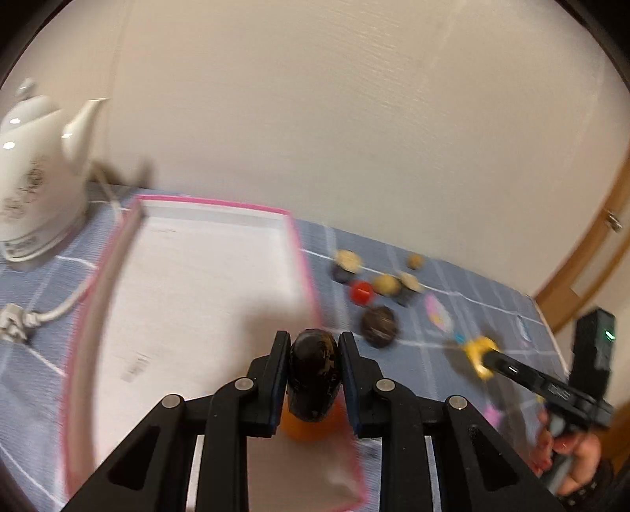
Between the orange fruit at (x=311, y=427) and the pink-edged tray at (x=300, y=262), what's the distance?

They're about 15.1 cm apart.

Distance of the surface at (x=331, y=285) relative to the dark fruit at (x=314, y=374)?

Just about 17.7 cm.

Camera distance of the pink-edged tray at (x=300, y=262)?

Maybe 23.4 cm.

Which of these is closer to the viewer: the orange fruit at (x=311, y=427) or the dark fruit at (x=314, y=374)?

The closer one is the dark fruit.

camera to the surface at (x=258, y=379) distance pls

8.0 cm.

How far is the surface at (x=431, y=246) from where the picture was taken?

40.3 cm, roughly.

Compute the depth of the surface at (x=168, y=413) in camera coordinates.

Its depth is about 5.6 cm.

